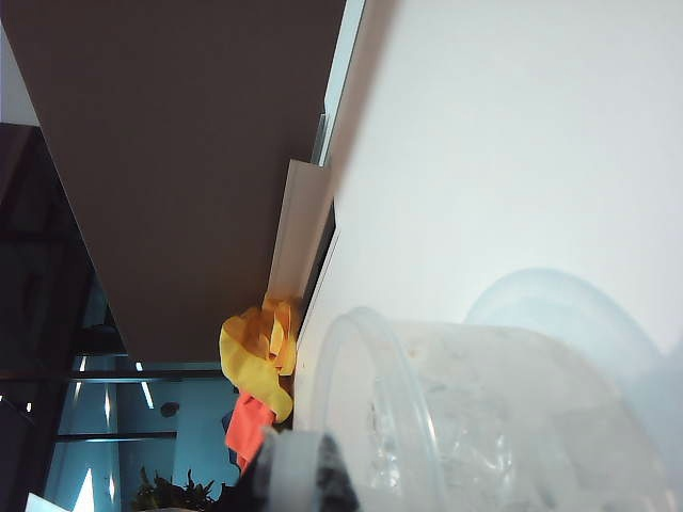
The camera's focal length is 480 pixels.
distance from the surface at (x=539, y=429) to the surface at (x=288, y=172): 522 mm.
the surface at (x=539, y=429) depth: 135 mm.
viewer distance to the surface at (x=342, y=409): 219 mm.
